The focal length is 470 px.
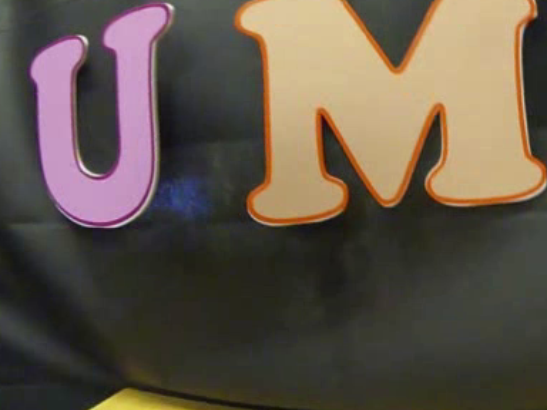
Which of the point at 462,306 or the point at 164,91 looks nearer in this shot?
the point at 462,306

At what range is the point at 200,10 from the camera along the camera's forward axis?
56.0cm

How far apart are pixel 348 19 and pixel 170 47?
0.236m

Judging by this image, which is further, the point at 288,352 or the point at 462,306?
the point at 288,352

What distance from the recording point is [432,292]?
1.608ft

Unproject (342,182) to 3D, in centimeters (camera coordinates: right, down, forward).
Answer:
(7.8, -2.8, 51.7)

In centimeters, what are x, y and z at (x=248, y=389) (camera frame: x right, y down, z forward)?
(-5.2, 28.1, 59.3)

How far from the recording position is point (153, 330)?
0.625 m

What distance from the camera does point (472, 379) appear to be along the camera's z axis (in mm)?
475

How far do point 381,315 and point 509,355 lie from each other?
163 mm

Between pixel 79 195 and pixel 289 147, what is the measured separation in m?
0.323

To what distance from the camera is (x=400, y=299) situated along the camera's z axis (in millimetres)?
504

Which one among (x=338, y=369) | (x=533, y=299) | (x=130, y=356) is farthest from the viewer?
(x=130, y=356)

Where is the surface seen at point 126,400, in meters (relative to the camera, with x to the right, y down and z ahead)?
(-0.296, 0.368, 0.723)

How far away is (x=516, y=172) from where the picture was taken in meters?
0.455

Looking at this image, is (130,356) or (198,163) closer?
(198,163)

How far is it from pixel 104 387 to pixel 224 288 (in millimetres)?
356

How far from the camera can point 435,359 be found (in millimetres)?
491

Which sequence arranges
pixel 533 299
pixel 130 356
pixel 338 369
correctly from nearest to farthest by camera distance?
pixel 533 299 < pixel 338 369 < pixel 130 356

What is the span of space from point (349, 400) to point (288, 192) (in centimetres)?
30.7

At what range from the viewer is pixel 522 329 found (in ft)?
1.473

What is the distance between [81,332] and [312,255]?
0.423 m

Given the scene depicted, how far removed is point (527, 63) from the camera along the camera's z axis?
449 millimetres
